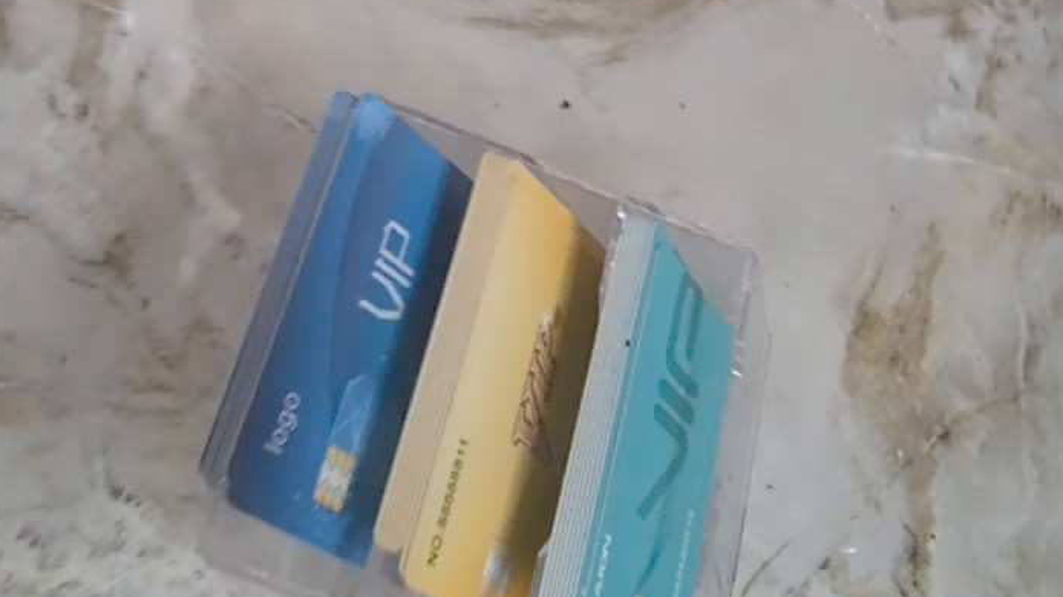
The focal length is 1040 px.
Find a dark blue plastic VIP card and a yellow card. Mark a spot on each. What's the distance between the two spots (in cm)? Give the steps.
Dark blue plastic VIP card: pixel (383, 189), depth: about 23.1 cm
Yellow card: pixel (506, 362), depth: about 22.5 cm
Difference across the image: about 4.4 cm
Depth difference = 23.1 - 22.5 = 0.6 cm
Total distance = sqrt(difference across the image^2 + depth difference^2) = sqrt(4.4^2 + 0.6^2) = 4.4 cm
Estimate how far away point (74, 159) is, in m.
0.305
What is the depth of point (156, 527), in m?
0.262
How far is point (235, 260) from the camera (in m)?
0.291
